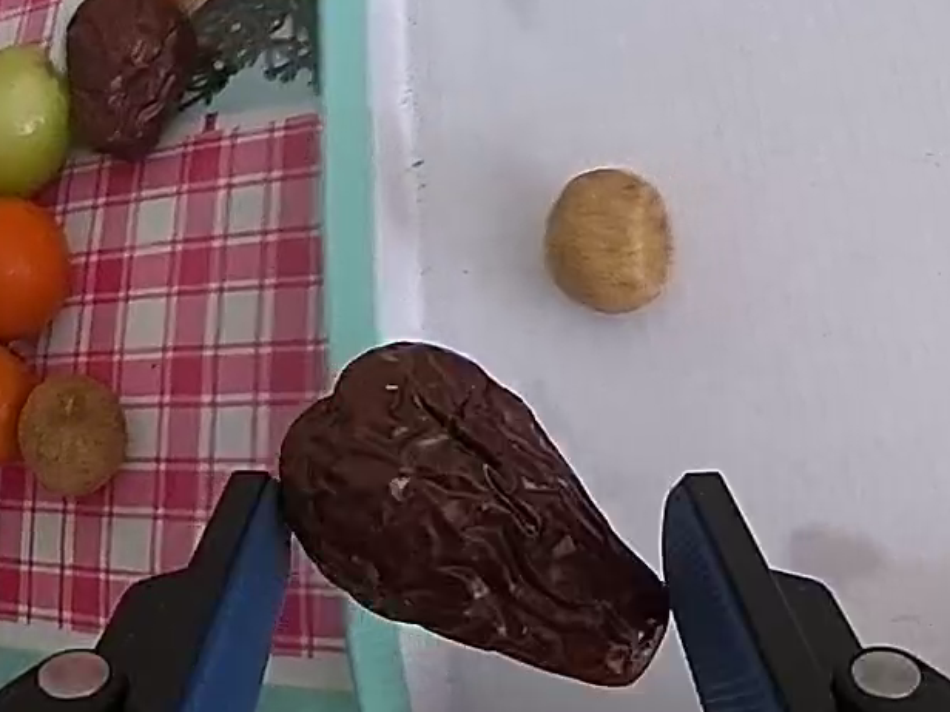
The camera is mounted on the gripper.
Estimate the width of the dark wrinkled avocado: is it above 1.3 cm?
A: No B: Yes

B: Yes

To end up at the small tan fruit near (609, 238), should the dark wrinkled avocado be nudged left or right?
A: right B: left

A: right

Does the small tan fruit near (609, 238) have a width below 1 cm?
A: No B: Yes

A: No

